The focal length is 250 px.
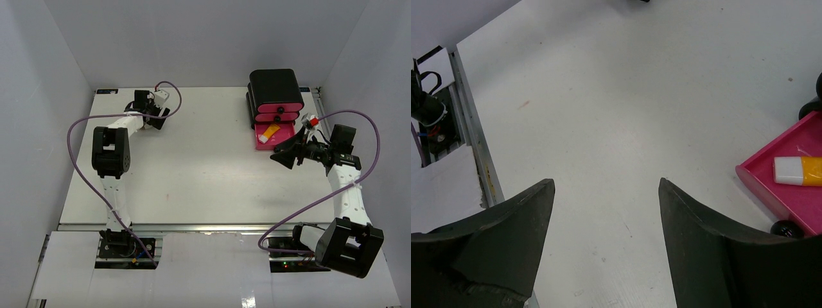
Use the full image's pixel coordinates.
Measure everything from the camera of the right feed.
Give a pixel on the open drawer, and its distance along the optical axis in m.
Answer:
[799,144], 0.313 m

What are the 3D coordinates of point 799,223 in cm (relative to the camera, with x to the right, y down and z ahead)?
(18.6, 6.6, 25.2)

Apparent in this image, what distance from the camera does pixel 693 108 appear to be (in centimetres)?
39.9

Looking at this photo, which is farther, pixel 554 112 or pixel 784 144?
pixel 554 112

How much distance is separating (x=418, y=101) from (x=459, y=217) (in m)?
0.267

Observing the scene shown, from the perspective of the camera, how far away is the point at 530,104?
521 millimetres

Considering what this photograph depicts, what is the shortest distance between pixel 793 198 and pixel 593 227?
0.257m

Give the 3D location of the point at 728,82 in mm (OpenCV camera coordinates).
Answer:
(180, -121, 402)

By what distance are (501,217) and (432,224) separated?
478mm

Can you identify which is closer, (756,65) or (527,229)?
(527,229)

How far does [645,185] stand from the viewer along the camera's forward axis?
14.38 inches

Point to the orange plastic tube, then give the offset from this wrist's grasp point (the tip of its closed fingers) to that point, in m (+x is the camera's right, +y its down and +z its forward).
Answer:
(806, 171), offset (0.222, -0.001, 0.133)

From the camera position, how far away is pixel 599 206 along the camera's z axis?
37.1 cm

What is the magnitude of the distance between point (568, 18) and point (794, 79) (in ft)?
1.698

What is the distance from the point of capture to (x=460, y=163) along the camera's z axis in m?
0.501

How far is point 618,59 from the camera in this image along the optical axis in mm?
503

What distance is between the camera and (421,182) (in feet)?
1.686

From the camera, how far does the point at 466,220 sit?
0.285 ft

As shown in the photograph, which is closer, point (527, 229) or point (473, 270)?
point (473, 270)
